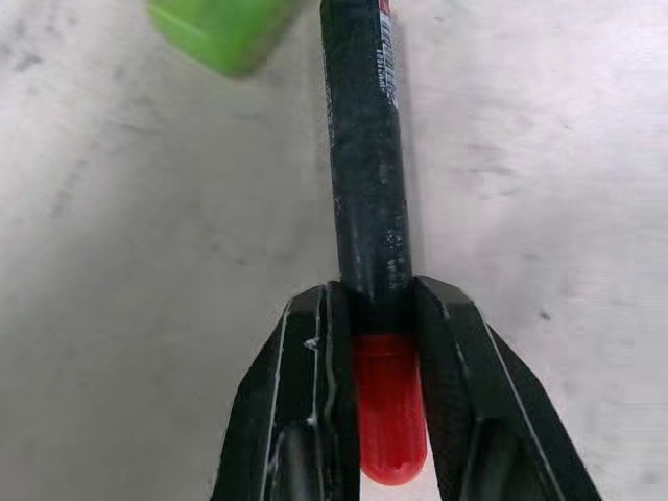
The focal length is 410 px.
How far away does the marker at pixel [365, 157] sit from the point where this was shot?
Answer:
approximately 92 millimeters
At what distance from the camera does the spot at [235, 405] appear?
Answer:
approximately 63 millimeters
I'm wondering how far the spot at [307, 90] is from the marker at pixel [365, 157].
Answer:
approximately 31 millimeters
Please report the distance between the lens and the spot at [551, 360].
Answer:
approximately 97 millimeters
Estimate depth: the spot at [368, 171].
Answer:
approximately 92 millimeters
